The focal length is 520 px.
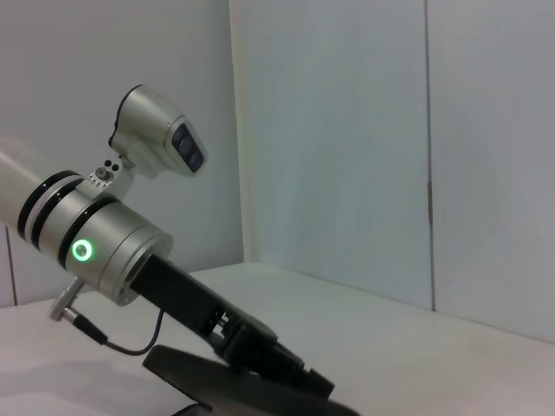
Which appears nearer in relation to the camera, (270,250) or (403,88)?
(403,88)

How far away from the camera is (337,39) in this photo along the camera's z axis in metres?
0.698

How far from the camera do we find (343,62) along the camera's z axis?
69.5cm

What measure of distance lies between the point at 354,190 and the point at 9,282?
1.622 feet

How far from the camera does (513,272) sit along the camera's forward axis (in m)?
0.542

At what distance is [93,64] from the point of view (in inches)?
29.18

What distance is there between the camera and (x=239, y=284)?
0.800m

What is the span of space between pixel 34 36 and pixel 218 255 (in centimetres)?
43.9

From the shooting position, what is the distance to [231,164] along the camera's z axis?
904 millimetres

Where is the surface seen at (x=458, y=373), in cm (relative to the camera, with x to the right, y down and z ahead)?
(15.4, 14.4, 46.6)

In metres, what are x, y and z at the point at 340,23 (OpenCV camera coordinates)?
(0.075, -0.244, 0.691)

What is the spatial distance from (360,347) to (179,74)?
50.9cm

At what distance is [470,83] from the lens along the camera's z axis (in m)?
0.550

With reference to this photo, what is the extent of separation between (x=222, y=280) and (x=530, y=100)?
1.673 feet

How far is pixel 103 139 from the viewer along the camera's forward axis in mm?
769

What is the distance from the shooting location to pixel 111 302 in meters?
0.743

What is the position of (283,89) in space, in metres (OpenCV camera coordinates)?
(0.000, -0.185, 0.805)

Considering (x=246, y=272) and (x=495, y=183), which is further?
(x=246, y=272)

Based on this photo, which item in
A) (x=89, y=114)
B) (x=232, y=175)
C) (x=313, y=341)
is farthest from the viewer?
(x=232, y=175)

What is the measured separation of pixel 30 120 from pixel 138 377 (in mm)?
404

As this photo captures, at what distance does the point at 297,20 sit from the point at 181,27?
0.181 meters

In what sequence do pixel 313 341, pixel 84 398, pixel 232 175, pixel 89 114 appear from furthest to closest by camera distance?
pixel 232 175
pixel 89 114
pixel 313 341
pixel 84 398

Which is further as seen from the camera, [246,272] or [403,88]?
[246,272]
